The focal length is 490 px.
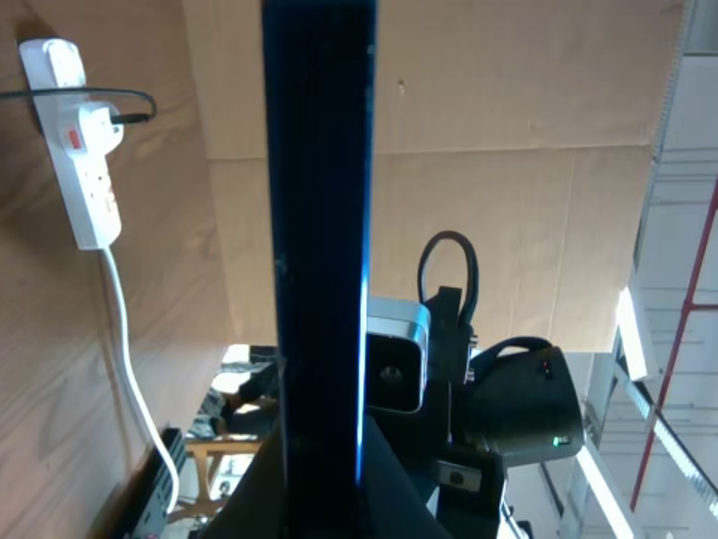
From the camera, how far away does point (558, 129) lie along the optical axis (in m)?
0.828

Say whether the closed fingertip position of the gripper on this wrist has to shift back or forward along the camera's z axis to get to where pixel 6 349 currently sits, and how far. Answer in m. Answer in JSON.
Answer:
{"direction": "forward", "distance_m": 0.303}

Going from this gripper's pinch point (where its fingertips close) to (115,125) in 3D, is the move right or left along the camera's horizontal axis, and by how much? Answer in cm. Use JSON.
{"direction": "left", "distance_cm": 23.7}

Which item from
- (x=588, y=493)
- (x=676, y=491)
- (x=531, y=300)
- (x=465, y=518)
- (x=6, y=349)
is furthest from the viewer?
(x=588, y=493)

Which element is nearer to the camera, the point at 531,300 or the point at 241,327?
the point at 531,300

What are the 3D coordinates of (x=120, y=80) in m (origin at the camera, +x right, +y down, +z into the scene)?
(-0.302, -0.239, 0.593)

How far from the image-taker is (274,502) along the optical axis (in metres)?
0.063

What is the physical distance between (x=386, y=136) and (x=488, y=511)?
72.5 centimetres

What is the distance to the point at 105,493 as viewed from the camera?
21.33 inches

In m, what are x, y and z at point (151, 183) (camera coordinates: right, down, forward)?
(-0.297, -0.123, 0.676)

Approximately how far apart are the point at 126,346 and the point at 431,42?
645 millimetres

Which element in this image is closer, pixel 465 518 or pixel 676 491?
pixel 465 518

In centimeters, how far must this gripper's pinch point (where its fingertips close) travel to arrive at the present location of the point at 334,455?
2.9

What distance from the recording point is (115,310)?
57.4 cm

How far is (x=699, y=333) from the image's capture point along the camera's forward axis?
3.290 meters

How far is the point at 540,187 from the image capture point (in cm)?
87.2

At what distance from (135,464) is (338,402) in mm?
665

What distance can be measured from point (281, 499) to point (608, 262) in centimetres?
97.3

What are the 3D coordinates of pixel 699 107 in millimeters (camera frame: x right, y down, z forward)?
(1899, -910, 2822)

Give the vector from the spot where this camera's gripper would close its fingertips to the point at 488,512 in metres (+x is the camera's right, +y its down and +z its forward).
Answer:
(0.064, 0.074, 0.124)

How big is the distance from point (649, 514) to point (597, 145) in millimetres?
3962

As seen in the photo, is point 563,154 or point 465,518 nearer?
point 465,518

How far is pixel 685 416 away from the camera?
3486 millimetres

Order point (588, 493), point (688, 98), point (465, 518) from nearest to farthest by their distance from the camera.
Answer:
point (465, 518) → point (688, 98) → point (588, 493)

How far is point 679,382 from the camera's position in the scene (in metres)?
3.418

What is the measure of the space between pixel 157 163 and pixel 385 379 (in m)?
0.612

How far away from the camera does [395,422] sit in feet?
0.743
